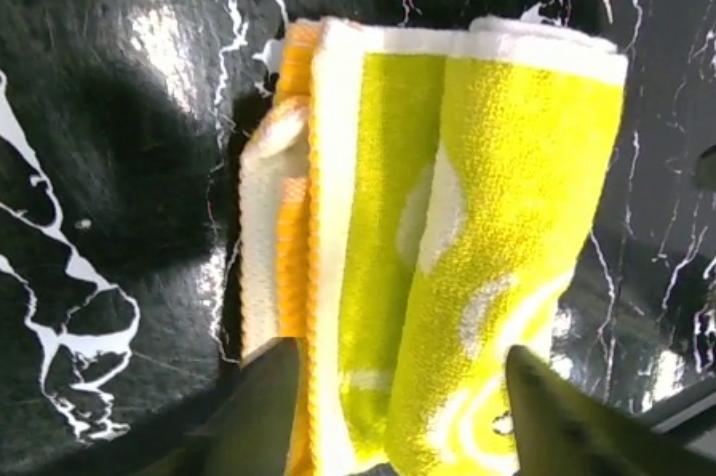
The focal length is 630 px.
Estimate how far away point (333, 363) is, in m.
0.18
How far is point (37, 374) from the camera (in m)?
0.16
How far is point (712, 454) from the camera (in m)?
0.39
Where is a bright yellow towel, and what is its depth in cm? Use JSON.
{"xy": [440, 241], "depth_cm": 16.4}
